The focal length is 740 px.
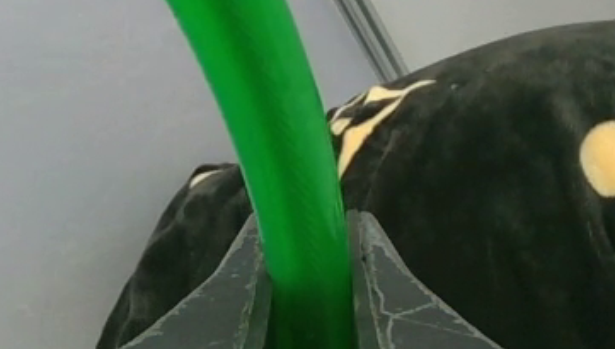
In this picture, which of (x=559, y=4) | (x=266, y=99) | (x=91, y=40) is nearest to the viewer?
(x=266, y=99)

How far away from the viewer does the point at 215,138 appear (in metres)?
0.848

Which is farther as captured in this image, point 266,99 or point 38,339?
point 38,339

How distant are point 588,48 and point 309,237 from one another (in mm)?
446

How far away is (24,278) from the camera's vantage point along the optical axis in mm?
753

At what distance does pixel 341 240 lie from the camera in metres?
0.106

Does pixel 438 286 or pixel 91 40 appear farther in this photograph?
pixel 91 40

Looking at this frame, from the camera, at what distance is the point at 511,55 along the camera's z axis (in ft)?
1.713

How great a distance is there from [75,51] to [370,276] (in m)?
0.705

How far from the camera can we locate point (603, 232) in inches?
16.24

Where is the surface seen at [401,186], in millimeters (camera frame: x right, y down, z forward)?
(63, 8, 492)

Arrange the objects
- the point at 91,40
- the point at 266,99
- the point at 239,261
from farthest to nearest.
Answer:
the point at 91,40 → the point at 239,261 → the point at 266,99

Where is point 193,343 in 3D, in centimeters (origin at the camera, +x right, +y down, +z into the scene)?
(-1.3, 1.9, 8.3)

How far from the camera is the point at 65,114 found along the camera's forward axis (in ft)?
2.477

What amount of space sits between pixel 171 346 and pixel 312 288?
2.8cm

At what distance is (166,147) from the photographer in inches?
32.16

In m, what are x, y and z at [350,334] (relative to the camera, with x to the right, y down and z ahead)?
(0.006, 0.024, 0.110)

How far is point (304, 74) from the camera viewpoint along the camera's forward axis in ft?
0.307

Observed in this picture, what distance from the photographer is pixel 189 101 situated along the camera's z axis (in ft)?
2.707

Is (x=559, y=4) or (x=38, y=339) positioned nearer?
(x=559, y=4)

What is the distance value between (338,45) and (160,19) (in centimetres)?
23.6

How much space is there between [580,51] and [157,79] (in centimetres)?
46.6

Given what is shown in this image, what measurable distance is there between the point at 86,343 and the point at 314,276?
0.746 metres
